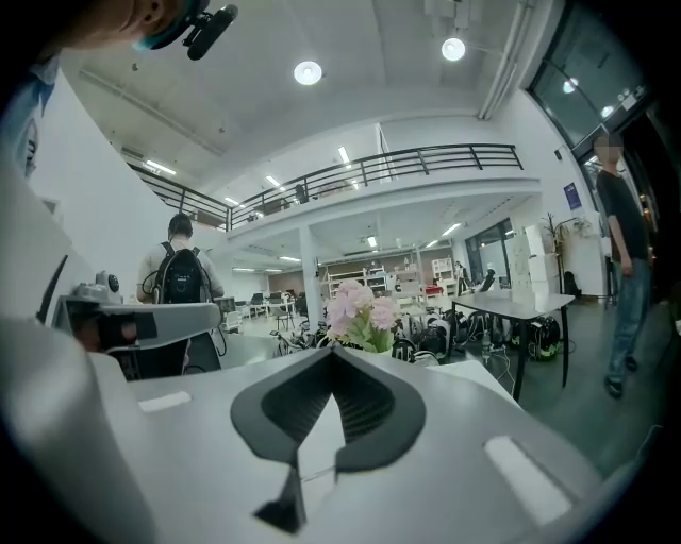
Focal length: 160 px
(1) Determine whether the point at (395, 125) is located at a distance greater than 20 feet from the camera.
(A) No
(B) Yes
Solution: (A) No
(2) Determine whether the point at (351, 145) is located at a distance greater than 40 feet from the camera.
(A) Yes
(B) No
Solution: (B) No
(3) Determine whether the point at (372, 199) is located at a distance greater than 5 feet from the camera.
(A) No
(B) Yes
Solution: (B) Yes
